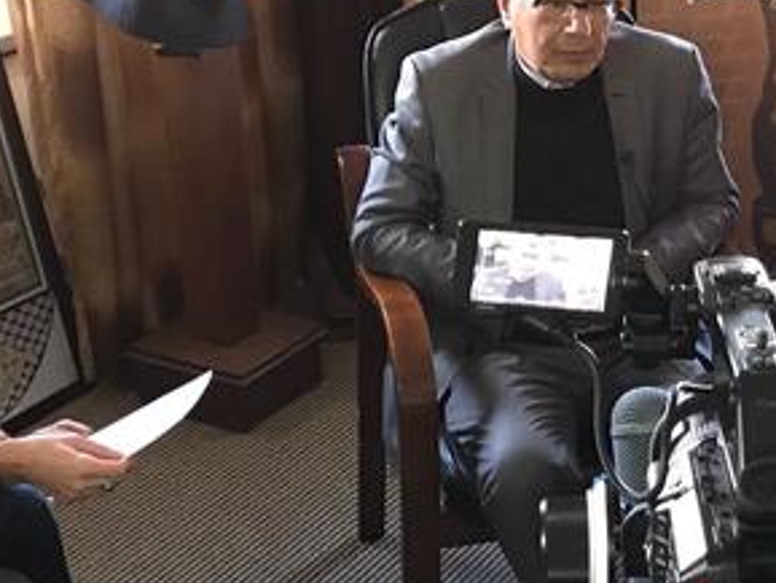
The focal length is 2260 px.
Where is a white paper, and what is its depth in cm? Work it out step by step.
Pixel: (154, 417)
Endpoints: (106, 444), (210, 382)
Apparent size = sqrt((210 - 106)^2 + (444 - 382)^2) = 121 px
Physical size: about 17.0 cm
Distance from the camera = focal length * physical size / apparent size = 2260 * 17.0 / 121 = 317.5 cm
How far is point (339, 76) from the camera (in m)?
5.017
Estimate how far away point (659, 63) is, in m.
3.938
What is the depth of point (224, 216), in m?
4.654
